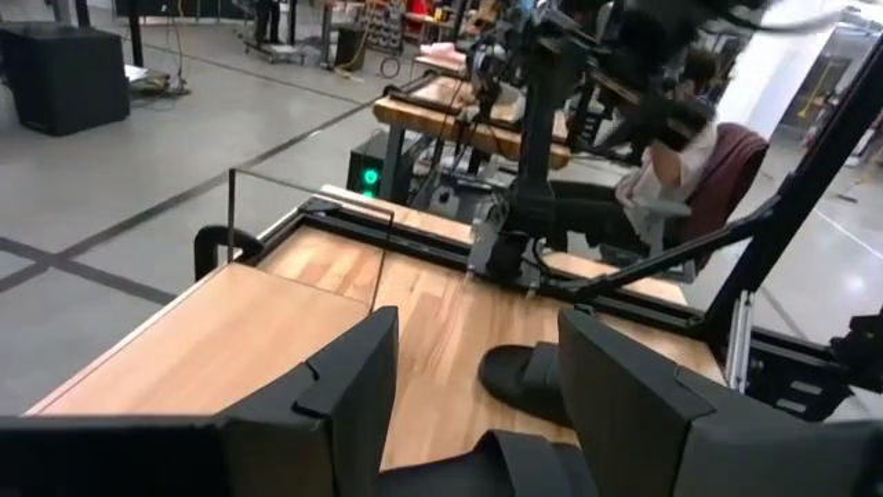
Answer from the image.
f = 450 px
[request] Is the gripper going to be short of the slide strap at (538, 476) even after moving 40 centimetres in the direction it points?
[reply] no
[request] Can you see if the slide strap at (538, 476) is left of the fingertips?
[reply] no
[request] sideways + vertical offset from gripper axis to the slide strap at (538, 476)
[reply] right 7.4 centimetres, then down 27.1 centimetres
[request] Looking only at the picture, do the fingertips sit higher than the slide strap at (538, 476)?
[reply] yes
